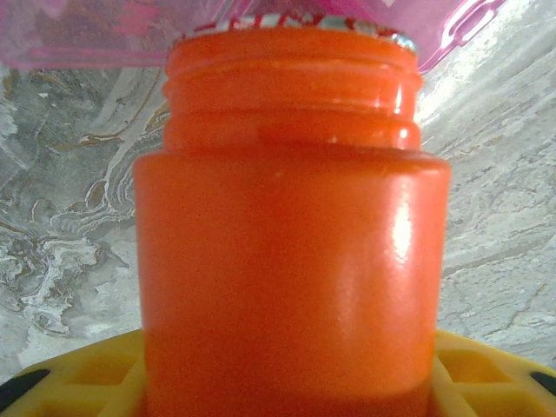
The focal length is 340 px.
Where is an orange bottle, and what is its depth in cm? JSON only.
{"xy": [292, 199], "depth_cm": 4.9}
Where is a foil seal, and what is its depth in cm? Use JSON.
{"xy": [327, 22], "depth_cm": 5.2}
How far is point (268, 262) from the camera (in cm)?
5.1
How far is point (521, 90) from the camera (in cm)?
9.5
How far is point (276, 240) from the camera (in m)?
0.051
